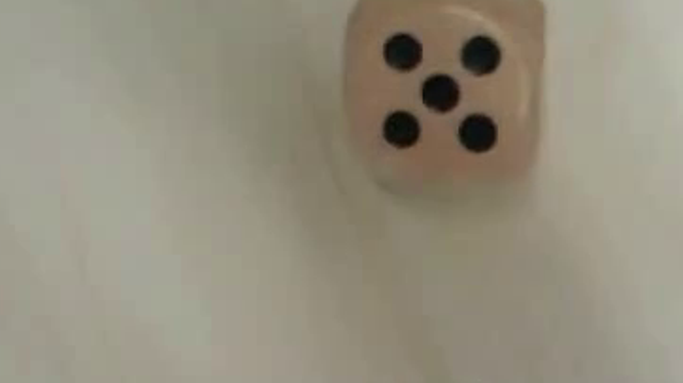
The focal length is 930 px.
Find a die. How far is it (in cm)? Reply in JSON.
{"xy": [444, 66], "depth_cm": 13.6}
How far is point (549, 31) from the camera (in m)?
0.160
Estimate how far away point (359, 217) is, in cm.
17.3
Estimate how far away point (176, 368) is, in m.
0.186
